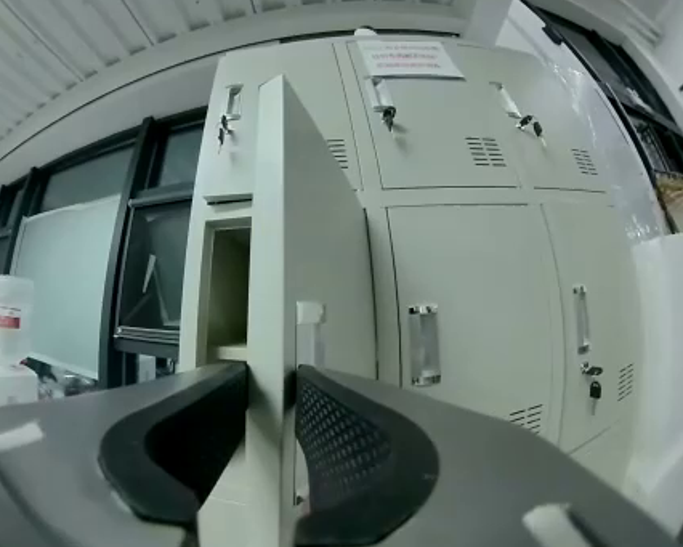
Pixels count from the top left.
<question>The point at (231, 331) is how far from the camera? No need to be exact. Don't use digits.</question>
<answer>four hundred thirty millimetres</answer>
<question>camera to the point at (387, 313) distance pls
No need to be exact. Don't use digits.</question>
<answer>three hundred thirty-eight millimetres</answer>
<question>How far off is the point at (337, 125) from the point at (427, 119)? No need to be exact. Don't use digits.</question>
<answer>one hundred sixty-seven millimetres</answer>
